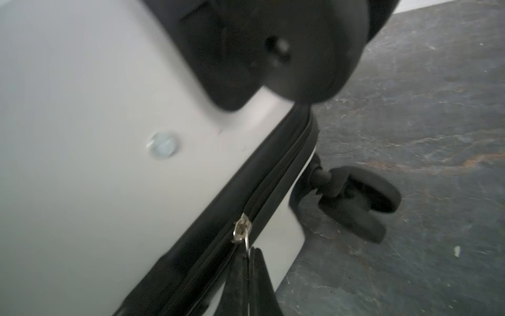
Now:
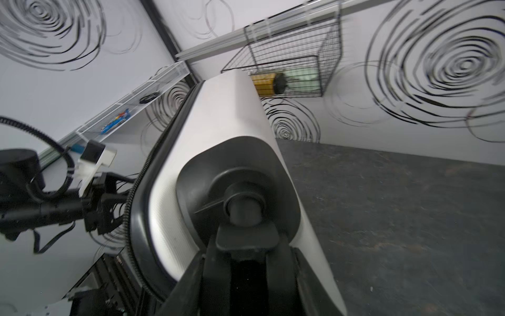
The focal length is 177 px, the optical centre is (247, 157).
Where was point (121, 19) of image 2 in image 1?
out of view
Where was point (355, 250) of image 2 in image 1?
[414, 174]
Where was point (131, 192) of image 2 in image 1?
moved
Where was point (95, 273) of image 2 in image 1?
hidden
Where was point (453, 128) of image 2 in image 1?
out of view
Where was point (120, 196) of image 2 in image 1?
out of view
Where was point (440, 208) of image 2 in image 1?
out of view
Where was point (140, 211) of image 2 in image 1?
moved
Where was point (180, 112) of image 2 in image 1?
out of view
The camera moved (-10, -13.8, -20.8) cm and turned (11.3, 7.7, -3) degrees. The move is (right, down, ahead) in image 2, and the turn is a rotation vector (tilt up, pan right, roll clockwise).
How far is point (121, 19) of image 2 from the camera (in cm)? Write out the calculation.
In image 1: out of view, so can't triangulate
Estimated depth: about 64.7 cm
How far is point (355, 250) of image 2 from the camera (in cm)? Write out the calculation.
In image 1: (414, 174)
Lens distortion: small, but non-square pixels can throw off triangulation
Estimated depth: about 41.7 cm
